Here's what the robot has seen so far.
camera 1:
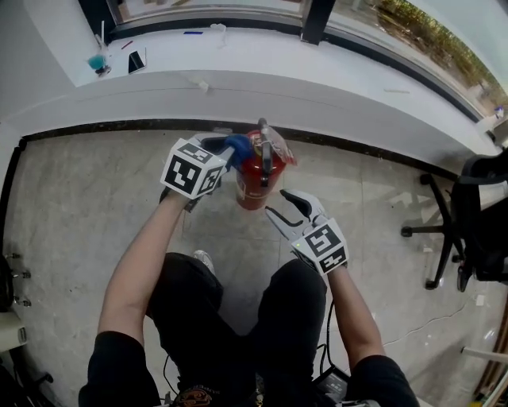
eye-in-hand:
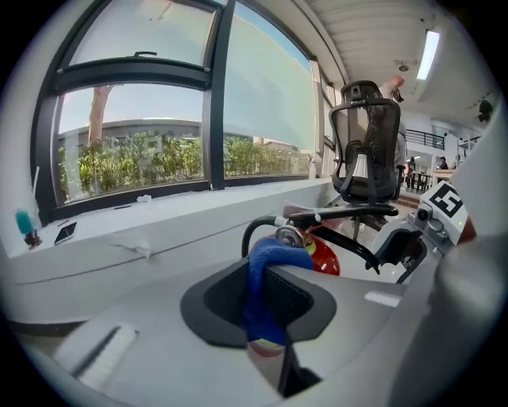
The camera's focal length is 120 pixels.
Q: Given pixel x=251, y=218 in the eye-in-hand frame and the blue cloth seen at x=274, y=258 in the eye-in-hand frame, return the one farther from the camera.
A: Pixel x=251, y=218 in the eye-in-hand frame.
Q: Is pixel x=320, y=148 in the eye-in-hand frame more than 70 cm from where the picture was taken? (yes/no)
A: Yes.
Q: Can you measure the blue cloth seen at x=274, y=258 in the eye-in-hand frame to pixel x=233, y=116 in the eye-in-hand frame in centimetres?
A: 89 cm.
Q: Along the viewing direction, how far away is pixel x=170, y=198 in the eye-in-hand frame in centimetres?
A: 48 cm.
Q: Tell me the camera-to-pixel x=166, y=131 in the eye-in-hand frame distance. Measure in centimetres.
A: 50 cm.
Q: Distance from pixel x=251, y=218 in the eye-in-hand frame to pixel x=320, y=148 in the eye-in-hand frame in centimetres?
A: 178 cm.
